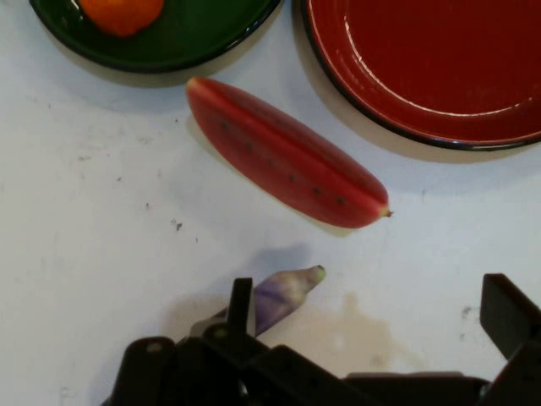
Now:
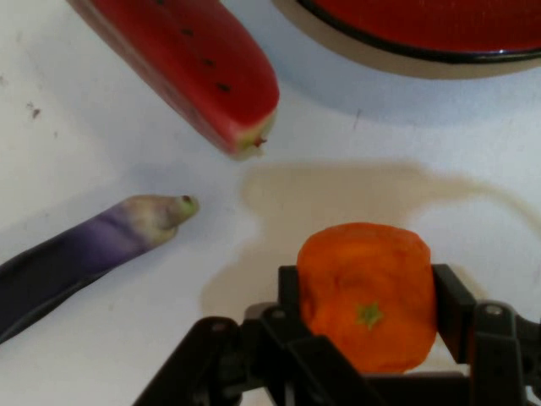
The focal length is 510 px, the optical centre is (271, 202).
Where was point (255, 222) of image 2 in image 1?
[362, 280]
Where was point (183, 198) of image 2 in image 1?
[319, 267]
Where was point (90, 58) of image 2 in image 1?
[219, 181]
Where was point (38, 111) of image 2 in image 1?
[180, 224]
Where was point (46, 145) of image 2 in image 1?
[189, 249]
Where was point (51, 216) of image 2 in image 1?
[198, 303]
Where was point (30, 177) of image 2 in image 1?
[178, 275]
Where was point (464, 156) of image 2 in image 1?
[501, 210]
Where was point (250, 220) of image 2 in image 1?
[358, 279]
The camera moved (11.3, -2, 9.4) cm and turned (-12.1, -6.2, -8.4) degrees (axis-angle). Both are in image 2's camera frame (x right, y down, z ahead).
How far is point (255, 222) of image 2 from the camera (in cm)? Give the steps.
Same point in image 1: (362, 280)
Lens distortion: small
With the camera's turn undone = (362, 280) rotated by (12.1, 6.2, 8.4) degrees = (414, 189)
Shift in x = 414 − 255 = 159 px
Pixels from centre = 414 − 271 = 143 px
Depth = (focal length × move right − pixels from centre × move ahead) / shift = (510 × 11.3 − 143 × 9.4) / 159 = (5763 − 1344.2) / 159 = 4418.8 / 159 = 27.8 cm
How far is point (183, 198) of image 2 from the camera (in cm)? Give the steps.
Same point in image 1: (319, 267)
Lens distortion: small
With the camera's turn undone = (319, 267) rotated by (12.1, 6.2, 8.4) degrees = (373, 170)
Shift in x = 373 − 183 = 190 px
Pixels from centre = 373 − 271 = 102 px
Depth = (focal length × move right − pixels from centre × move ahead) / shift = (510 × 11.3 − 102 × 9.4) / 190 = (5763 − 958.8) / 190 = 4804.2 / 190 = 25.3 cm
